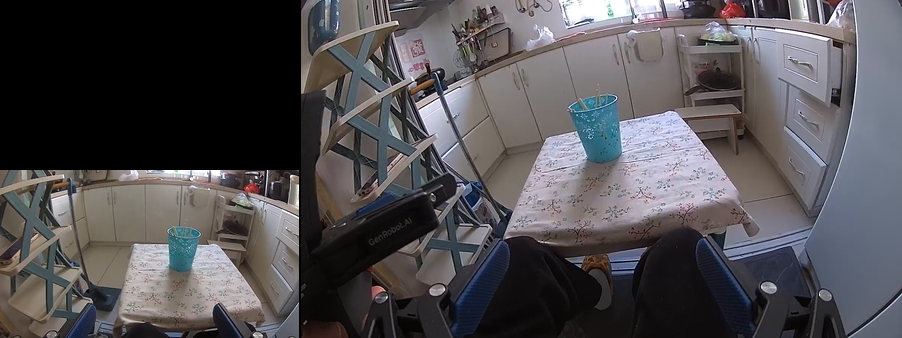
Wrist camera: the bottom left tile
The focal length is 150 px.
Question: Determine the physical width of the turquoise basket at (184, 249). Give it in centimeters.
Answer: 11.3 cm.

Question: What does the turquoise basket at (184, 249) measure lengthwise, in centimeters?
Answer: 19.6 cm.

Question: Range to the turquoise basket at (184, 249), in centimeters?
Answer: 54.8 cm.

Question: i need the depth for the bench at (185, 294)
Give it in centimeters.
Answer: 49.1 cm.

